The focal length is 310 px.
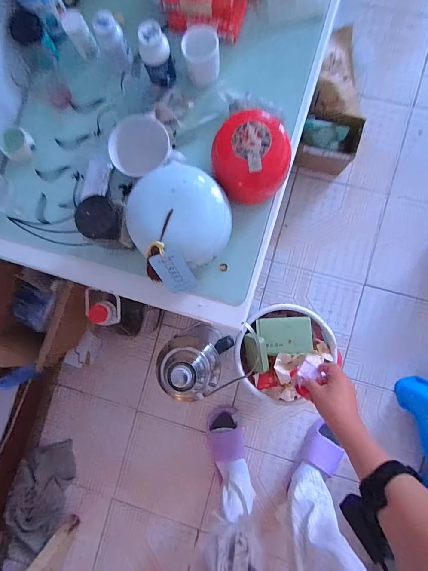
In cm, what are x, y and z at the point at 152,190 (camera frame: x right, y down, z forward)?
(-9.7, -14.9, 48.1)

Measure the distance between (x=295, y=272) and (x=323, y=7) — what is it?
2.063 ft

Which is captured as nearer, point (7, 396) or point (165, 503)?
point (7, 396)

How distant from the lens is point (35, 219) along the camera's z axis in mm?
612

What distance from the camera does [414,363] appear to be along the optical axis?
0.937 metres

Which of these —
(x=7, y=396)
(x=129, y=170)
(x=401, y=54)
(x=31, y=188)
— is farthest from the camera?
(x=401, y=54)

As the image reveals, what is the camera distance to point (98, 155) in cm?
60.0

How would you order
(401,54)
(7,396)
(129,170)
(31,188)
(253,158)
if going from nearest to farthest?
1. (253,158)
2. (129,170)
3. (31,188)
4. (7,396)
5. (401,54)

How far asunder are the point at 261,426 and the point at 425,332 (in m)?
0.584

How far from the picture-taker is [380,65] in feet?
3.166

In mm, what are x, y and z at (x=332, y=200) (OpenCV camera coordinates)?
(378, -271, 972)

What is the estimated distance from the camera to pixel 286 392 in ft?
2.303

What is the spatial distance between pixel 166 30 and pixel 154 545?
137.7 cm

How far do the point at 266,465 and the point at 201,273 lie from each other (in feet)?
2.330

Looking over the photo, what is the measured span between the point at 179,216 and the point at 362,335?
2.487ft

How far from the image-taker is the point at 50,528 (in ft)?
3.244

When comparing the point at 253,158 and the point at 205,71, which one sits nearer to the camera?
the point at 253,158

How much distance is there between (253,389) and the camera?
719mm

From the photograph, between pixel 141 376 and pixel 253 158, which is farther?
pixel 141 376

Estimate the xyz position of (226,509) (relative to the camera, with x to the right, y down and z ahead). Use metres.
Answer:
(0.033, 0.577, 0.787)

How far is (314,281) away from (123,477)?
87.9cm

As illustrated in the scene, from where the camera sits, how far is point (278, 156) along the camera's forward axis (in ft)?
1.647

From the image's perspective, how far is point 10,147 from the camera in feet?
1.936
